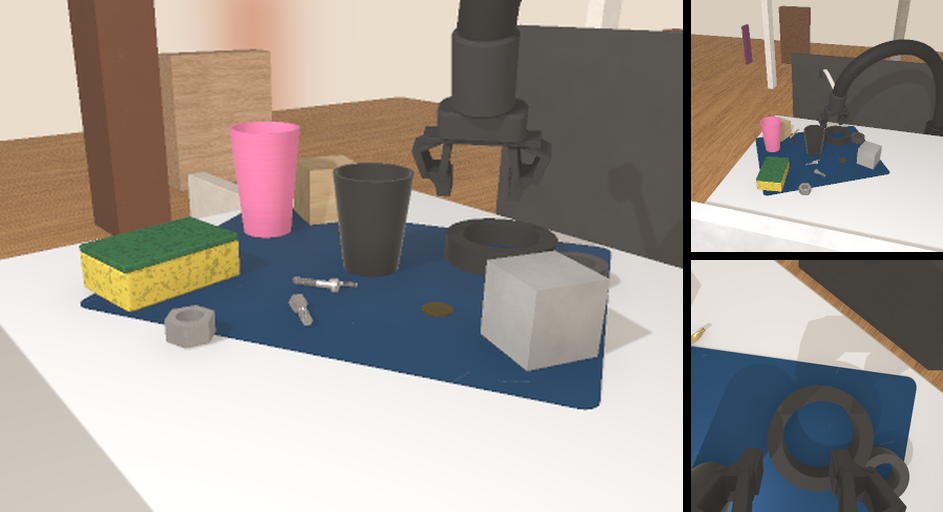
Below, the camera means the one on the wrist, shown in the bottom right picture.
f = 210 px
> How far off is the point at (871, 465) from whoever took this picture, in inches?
8.4 inches.
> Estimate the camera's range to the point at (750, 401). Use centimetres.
21.6 centimetres.
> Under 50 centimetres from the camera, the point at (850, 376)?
Yes.
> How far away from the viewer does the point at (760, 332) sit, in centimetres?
21.3 centimetres.
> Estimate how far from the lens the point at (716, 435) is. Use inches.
8.4 inches.
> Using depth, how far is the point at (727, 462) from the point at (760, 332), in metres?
0.142 metres.
